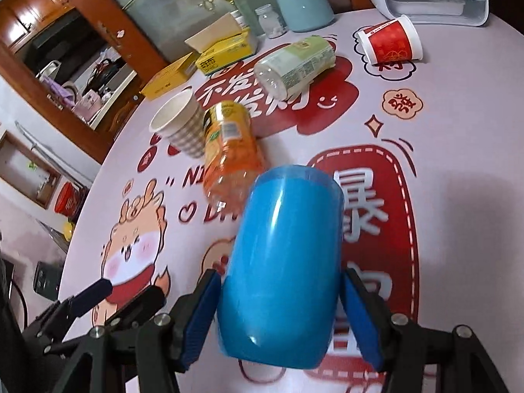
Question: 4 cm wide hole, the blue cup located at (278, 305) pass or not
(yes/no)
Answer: No.

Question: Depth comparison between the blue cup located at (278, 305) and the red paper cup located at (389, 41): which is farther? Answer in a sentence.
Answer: The red paper cup is the more distant one.

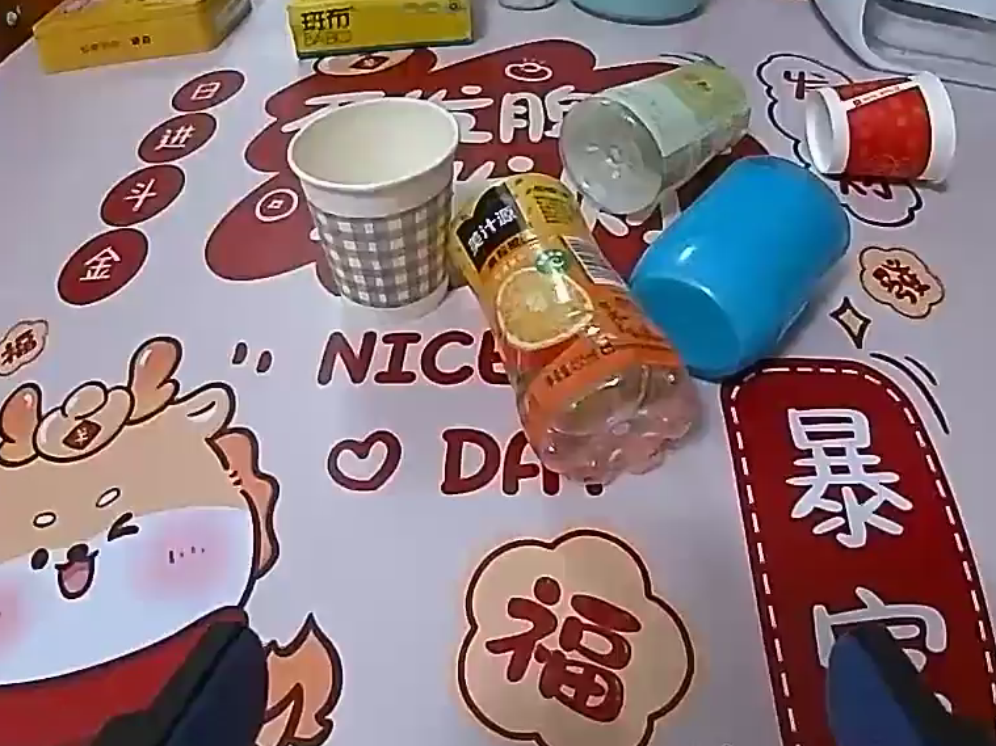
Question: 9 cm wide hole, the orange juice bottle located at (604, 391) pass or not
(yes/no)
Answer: Yes.

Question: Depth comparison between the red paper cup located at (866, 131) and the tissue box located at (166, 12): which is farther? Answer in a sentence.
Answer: The tissue box is the more distant one.

